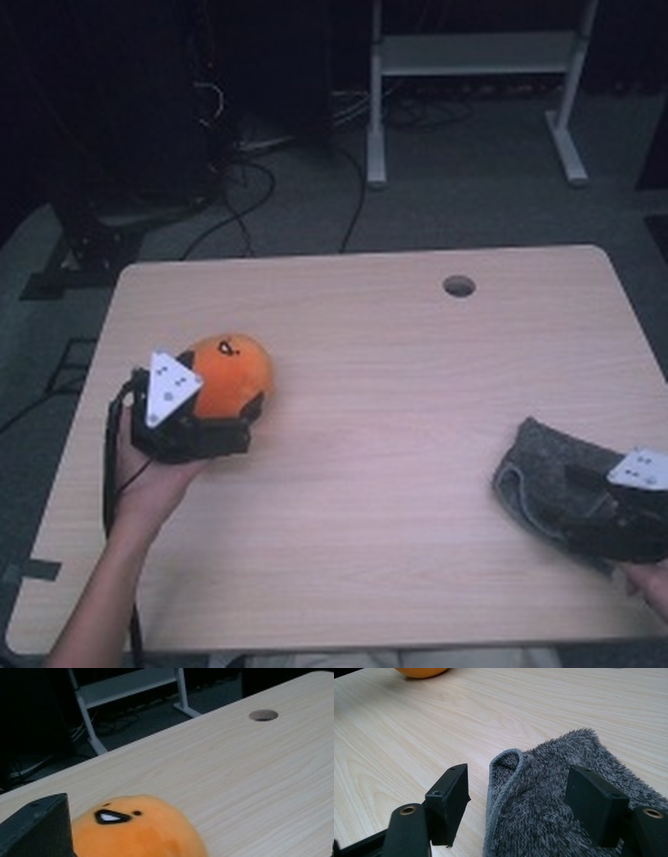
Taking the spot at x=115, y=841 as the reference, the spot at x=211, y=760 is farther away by 23.4 centimetres.
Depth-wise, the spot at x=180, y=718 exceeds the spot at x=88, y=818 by 204.0 centimetres.
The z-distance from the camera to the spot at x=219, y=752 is 41.9 centimetres.
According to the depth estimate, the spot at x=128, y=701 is 243.6 centimetres from the camera.
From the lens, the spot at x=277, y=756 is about 38.6 centimetres away.
